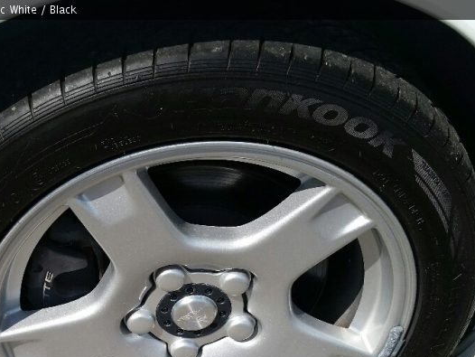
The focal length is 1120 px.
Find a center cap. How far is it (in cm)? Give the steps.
Pixel: (194, 313)
Edge pixels: (171, 316), (218, 308)
Apparent size = √((218 - 171)² + (316 - 308)²) = 48 px
Real size ≈ 5.4 cm
Depth = focal length · real size / apparent size = 1120 · 5.4 / 48 = 126.0 cm
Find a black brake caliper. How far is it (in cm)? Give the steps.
Pixel: (61, 266)
Edge pixels: (32, 309), (86, 230)
Apparent size = √((86 - 32)² + (309 - 230)²) = 96 px
Real size ≈ 11.0 cm
Depth = focal length · real size / apparent size = 1120 · 11.0 / 96 = 128.3 cm
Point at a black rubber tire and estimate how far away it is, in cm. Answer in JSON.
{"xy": [175, 113], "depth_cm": 109.4}
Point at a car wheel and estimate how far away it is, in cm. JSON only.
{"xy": [193, 262], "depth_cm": 121.3}
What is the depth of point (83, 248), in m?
1.279
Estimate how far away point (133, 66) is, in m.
1.079
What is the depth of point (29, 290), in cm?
127.8
